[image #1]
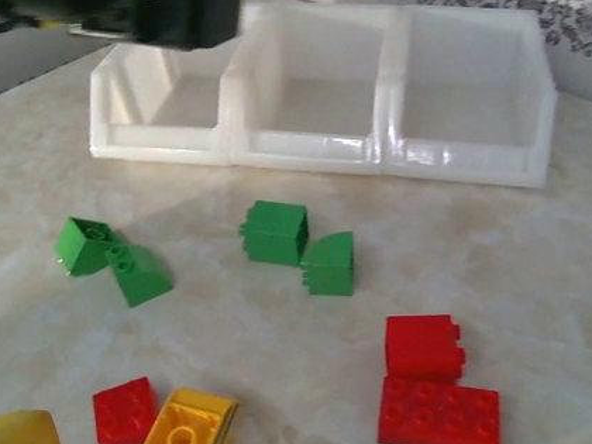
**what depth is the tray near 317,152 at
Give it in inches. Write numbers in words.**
seventeen inches

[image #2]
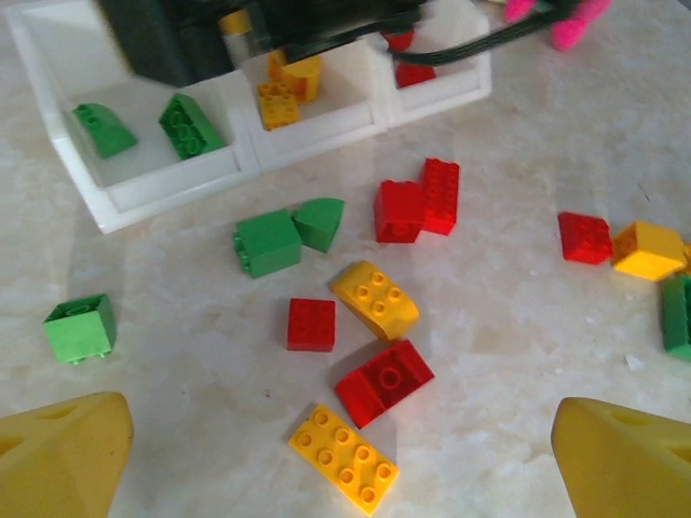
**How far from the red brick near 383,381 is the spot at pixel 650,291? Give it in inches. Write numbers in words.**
ten inches

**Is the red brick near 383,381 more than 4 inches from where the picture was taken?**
yes

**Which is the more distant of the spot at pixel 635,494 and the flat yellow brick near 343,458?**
the flat yellow brick near 343,458

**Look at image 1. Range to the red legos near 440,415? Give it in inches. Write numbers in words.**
eleven inches

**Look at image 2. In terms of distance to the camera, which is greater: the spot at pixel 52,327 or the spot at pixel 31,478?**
the spot at pixel 52,327

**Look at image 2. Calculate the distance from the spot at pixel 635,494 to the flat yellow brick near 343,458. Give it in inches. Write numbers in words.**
eight inches

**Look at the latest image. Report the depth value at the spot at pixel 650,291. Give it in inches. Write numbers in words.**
fourteen inches

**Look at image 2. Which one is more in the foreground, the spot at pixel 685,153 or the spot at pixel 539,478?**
the spot at pixel 539,478

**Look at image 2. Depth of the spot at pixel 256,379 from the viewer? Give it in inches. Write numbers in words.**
eleven inches

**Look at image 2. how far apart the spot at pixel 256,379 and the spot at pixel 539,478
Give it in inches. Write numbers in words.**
eight inches

